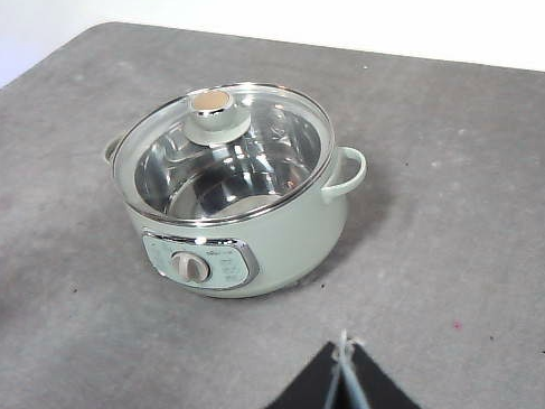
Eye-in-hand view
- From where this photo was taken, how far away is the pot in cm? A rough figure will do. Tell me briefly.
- About 63 centimetres from the camera.
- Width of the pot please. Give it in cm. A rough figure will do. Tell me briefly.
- 22 centimetres
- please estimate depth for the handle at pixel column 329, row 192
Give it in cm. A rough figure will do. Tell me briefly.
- Looks like 51 centimetres.
